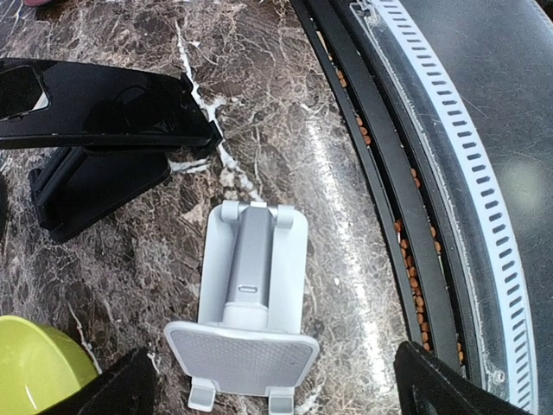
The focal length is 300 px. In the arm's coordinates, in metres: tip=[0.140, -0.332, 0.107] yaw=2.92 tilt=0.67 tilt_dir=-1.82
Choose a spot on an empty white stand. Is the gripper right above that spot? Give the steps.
Empty white stand: pixel (251, 295)
Spot straight below the gripper: (275, 354)
Offset right in the image ≈ -0.010 m
Offset up in the image ≈ 0.023 m
Image right, in the arm's axes = (cos(yaw), sin(yaw)) = (cos(2.92), sin(2.92)) = (-0.976, 0.220)
Image up, in the arm's axes = (-sin(yaw), cos(yaw)) = (-0.220, -0.976)
Move = offset right × image right + offset up × image up = -0.010 × (-0.976, 0.220) + 0.023 × (-0.220, -0.976) = (0.005, -0.025) m
New position = tip + move = (0.140, -0.332) + (0.005, -0.025) = (0.145, -0.357) m
Length of the move = √(0.005² + (-0.025)²) = 0.025 m
Lined up (within 0.02 m)? 0.025 ≥ 0.02, so no
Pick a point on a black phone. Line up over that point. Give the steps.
Black phone: pixel (96, 104)
Spot straight below the gripper: (275, 354)
Offset right in the image ≈ -0.097 m
Offset up in the image ≈ 0.123 m
Image right, in the arm's axes = (cos(yaw), sin(yaw)) = (cos(2.92), sin(2.92)) = (-0.976, 0.220)
Image up, in the arm's axes = (-sin(yaw), cos(yaw)) = (-0.220, -0.976)
Move = offset right × image right + offset up × image up = -0.097 × (-0.976, 0.220) + 0.123 × (-0.220, -0.976) = (0.068, -0.141) m
New position = tip + move = (0.140, -0.332) + (0.068, -0.141) = (0.208, -0.473) m
Length of the move = √(0.068² + (-0.141)²) = 0.157 m
Lined up to begin with (within 0.02 m)? 0.157 ≥ 0.02, so no
